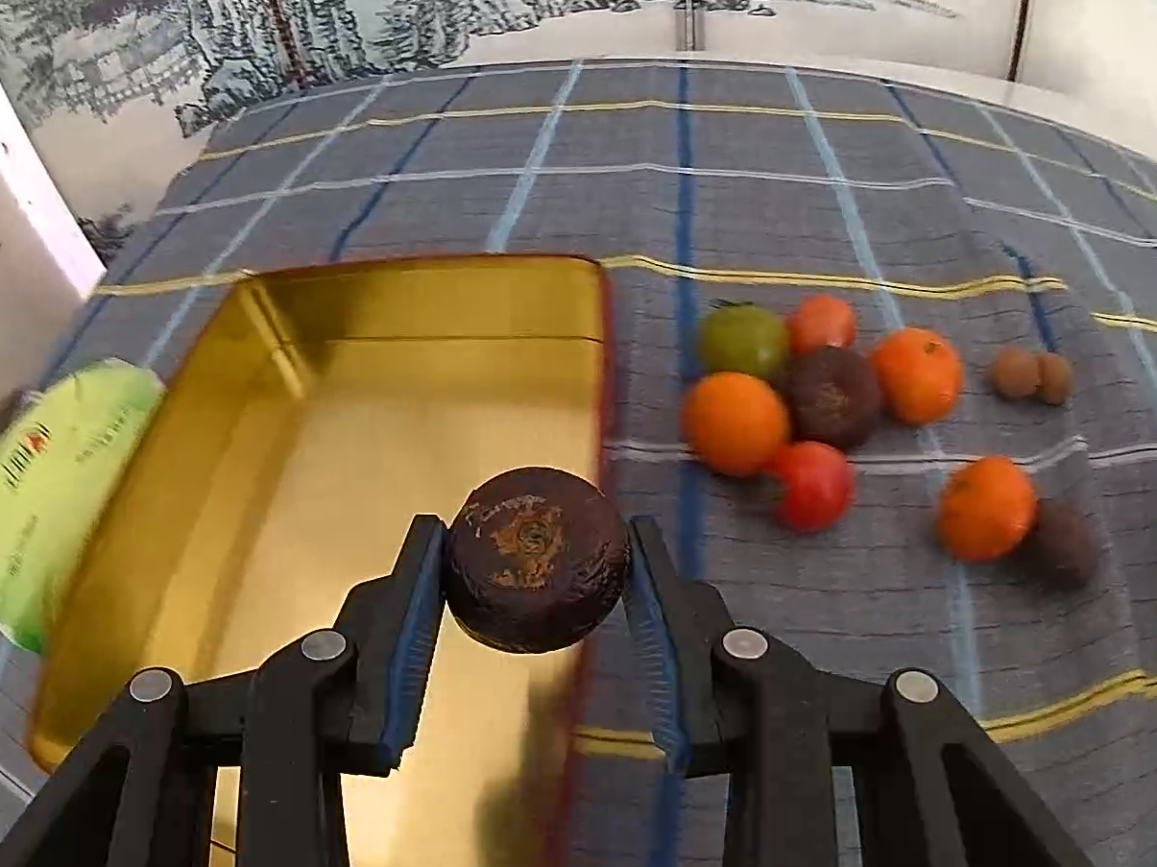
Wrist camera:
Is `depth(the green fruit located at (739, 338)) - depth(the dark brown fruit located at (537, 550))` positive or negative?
positive

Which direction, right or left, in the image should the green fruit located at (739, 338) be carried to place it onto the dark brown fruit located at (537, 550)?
left

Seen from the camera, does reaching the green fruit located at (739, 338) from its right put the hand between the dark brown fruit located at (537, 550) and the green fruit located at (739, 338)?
no

